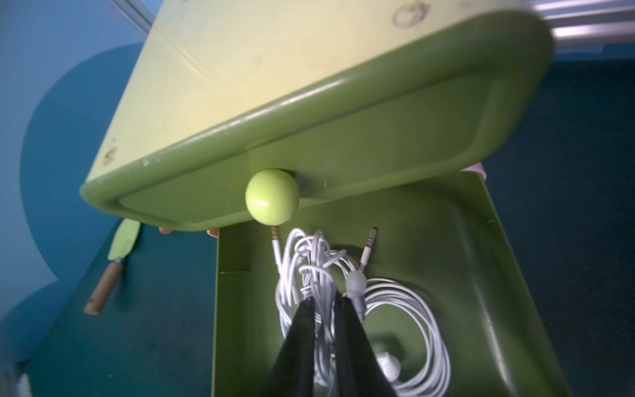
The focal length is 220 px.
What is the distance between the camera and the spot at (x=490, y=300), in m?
Roughly 0.142 meters from the viewpoint.
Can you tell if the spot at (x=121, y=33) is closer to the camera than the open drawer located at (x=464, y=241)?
no
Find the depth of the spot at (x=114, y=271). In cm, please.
That's 42.2 centimeters.
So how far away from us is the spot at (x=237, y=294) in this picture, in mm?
Around 189 millimeters.
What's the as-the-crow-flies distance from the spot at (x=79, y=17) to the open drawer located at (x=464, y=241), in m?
Somewhere around 0.738 meters.
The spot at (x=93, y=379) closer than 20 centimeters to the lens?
no
